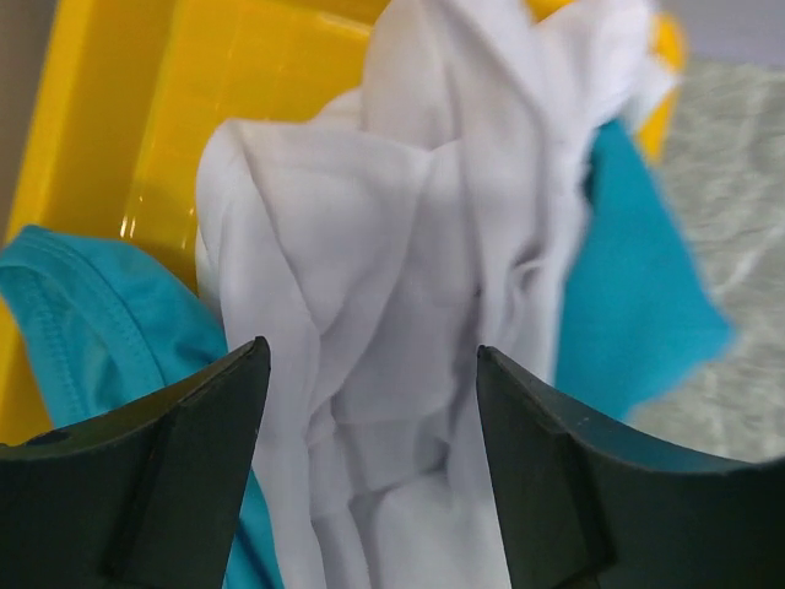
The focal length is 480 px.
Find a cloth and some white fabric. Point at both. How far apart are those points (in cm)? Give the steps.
Cloth: pixel (113, 328), depth ≈ 17.9 cm
White fabric: pixel (385, 236), depth ≈ 18.6 cm
Offset in the image plane ≈ 10.8 cm
Depth offset = 18.6 - 17.9 = 0.7 cm
Distance = sqrt(offset in the image plane^2 + depth offset^2) = sqrt(10.8^2 + 0.7^2) = 10.8 cm
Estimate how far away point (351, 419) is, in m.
0.214
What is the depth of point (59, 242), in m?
0.171
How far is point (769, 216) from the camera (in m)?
0.280
